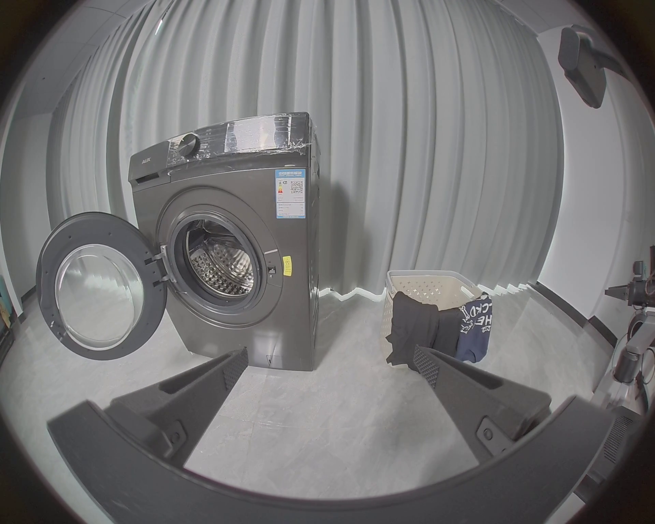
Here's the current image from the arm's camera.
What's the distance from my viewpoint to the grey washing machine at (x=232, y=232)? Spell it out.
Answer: Forty-two centimetres.
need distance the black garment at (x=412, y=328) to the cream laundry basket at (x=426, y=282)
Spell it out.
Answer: Thirty-four centimetres.
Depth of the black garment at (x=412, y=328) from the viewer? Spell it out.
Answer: Fifty centimetres.
